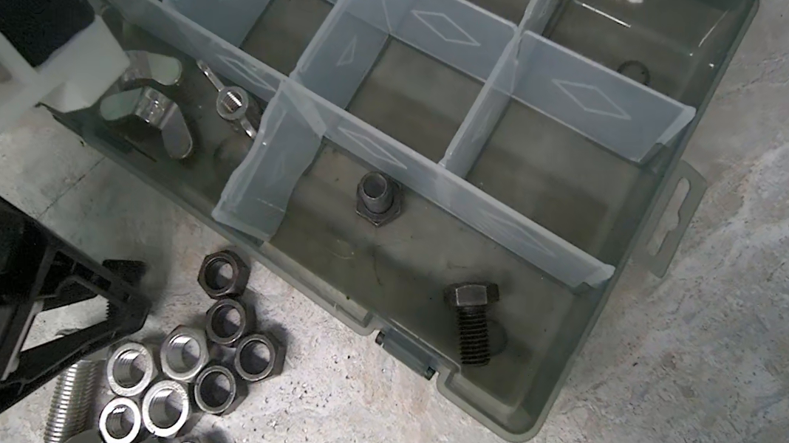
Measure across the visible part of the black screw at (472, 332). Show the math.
Real size ~ 3.4 cm
Edge pixels: (472, 283), (472, 365)
Apparent size = 365 - 283 = 82 px
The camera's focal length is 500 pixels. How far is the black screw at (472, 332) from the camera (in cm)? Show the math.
Distance = focal length * real size / apparent size = 500 * 3.4 / 82 = 20.7 cm
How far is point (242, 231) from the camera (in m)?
0.222
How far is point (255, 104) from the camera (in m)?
0.259
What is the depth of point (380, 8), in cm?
24.0
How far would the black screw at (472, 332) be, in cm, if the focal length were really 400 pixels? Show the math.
Distance = focal length * real size / apparent size = 400 * 3.4 / 82 = 16.6 cm
